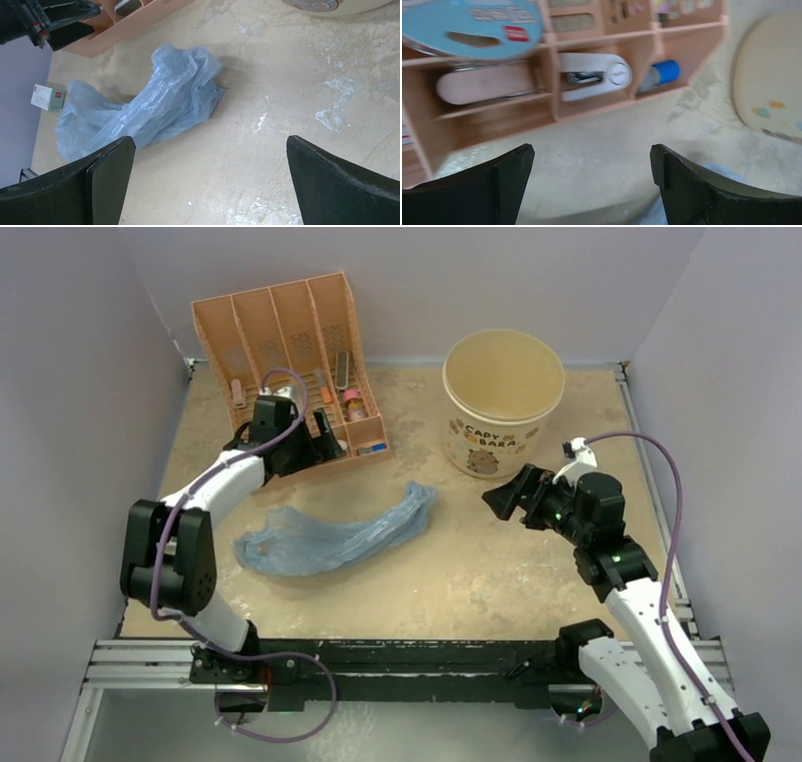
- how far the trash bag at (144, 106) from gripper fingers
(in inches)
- 7.9 in
